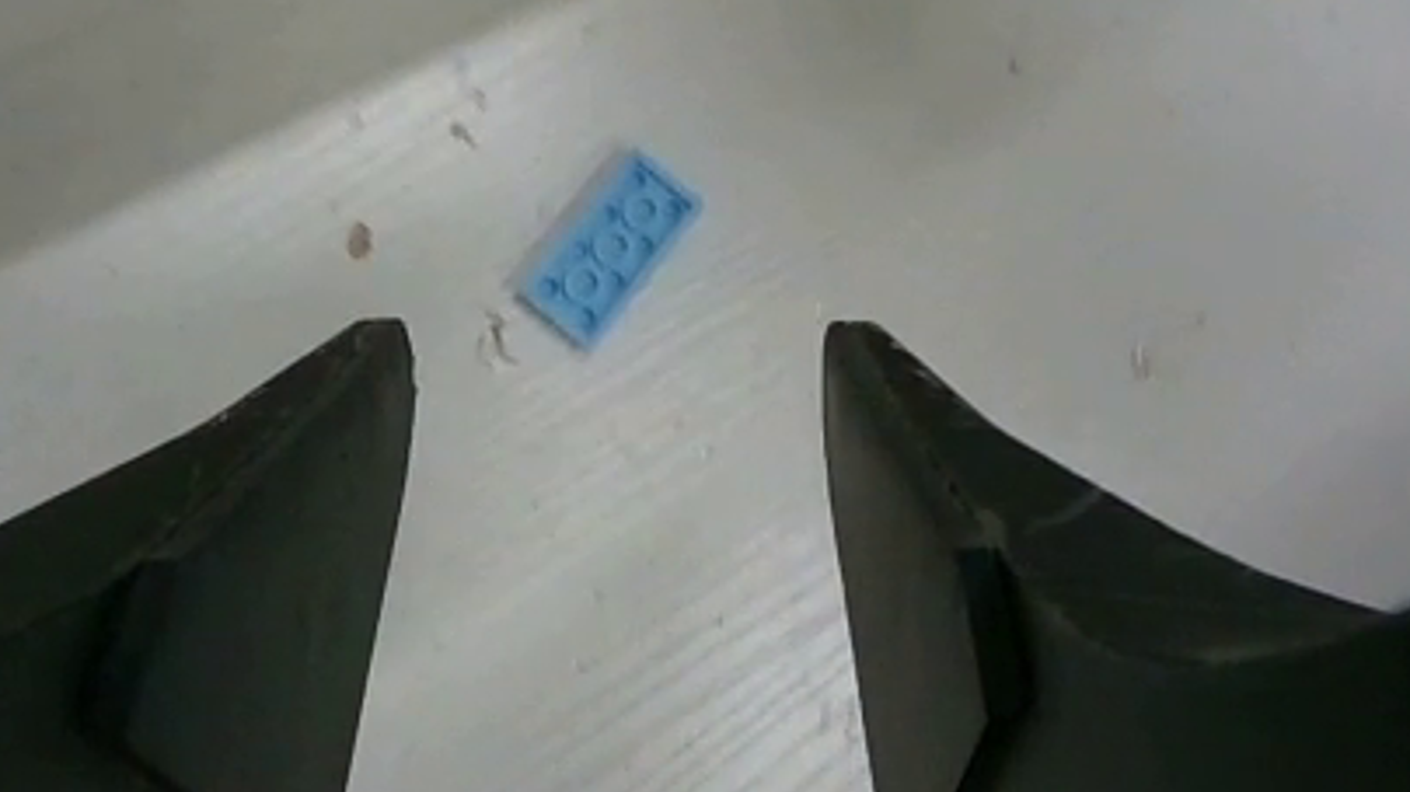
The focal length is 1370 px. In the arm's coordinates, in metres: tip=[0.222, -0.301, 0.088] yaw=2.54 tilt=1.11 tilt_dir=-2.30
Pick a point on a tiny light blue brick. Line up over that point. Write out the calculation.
Tiny light blue brick: at (598, 256)
Going straight down, the gripper lands at: (538, 398)
Offset right in the picture ≈ 0.009 m
Offset up in the picture ≈ 0.023 m
Picture right, in the arm's axes = (cos(yaw), sin(yaw)) = (cos(2.54), sin(2.54)) = (-0.824, 0.566)
Picture up, in the arm's axes = (-sin(yaw), cos(yaw)) = (-0.566, -0.824)
Move = offset right × picture right + offset up × picture up = 0.009 × (-0.824, 0.566) + 0.023 × (-0.566, -0.824) = (-0.020, -0.014) m
New position = tip + move = (0.222, -0.301) + (-0.020, -0.014) = (0.202, -0.315) m
Length of the move = √((-0.020)² + (-0.014)²) = 0.024 m
Already lined up (within 0.02 m)? 0.024 ≥ 0.02, so no
